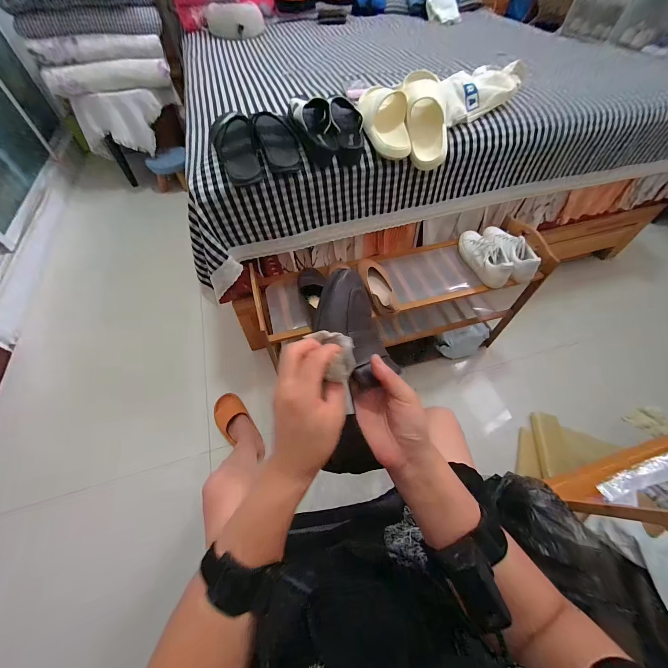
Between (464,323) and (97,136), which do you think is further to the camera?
(97,136)

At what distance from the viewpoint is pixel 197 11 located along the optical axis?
148.2 cm

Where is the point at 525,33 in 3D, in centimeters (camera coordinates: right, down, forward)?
(100.3, -156.9, 150.5)

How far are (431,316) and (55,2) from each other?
205.6 centimetres

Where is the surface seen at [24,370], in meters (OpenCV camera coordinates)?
(-1.242, 0.145, 1.156)

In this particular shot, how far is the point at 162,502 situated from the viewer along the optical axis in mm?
861

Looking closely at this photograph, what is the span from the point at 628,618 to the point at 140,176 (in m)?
2.667

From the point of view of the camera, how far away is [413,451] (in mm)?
292

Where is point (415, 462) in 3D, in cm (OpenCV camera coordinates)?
(8.4, 13.2, 29.5)

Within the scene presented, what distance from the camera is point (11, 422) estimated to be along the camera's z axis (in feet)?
3.331

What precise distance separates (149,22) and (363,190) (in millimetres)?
1651

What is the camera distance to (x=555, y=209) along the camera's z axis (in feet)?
3.646

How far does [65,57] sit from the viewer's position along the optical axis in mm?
1370

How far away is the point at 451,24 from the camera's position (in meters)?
1.644

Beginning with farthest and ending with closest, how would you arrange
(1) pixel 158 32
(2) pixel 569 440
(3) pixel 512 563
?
1. (1) pixel 158 32
2. (2) pixel 569 440
3. (3) pixel 512 563

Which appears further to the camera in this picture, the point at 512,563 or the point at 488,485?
the point at 488,485

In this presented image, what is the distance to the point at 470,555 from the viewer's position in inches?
10.63

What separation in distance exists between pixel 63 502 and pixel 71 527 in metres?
0.080

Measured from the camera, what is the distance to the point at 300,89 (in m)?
0.973

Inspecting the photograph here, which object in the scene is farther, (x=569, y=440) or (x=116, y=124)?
(x=116, y=124)

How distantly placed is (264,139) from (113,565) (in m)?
1.152

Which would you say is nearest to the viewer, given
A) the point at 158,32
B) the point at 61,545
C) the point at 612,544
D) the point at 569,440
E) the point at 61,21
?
the point at 612,544

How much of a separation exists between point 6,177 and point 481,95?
2225 millimetres
